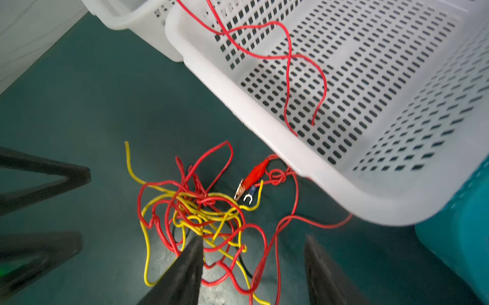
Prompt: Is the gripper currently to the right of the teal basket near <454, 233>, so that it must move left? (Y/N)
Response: N

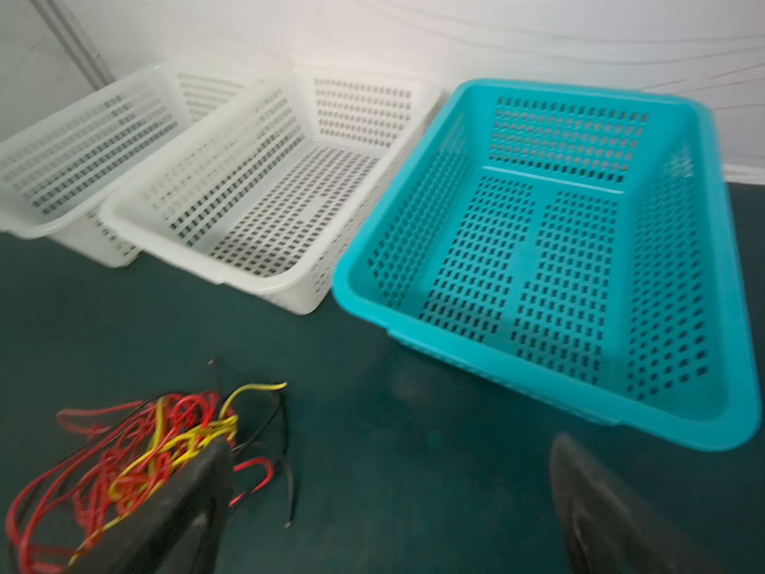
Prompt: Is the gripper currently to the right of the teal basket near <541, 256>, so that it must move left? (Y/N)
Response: N

